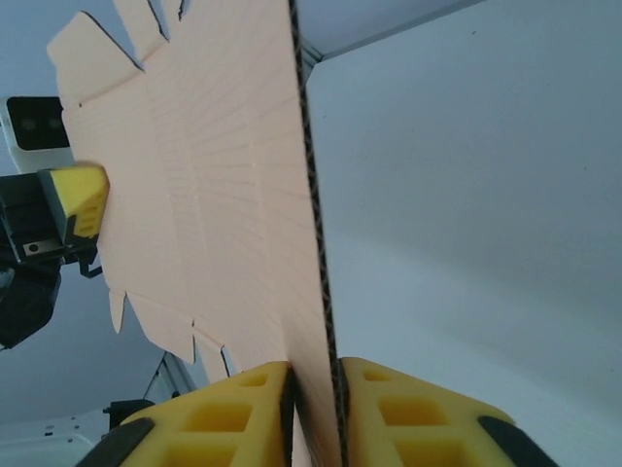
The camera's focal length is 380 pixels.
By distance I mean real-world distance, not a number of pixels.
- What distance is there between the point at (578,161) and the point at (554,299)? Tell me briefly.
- Straight line: 0.123 m.
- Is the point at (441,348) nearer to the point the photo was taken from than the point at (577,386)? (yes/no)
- No.
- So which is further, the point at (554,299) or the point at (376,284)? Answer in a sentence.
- The point at (376,284) lies farther out.
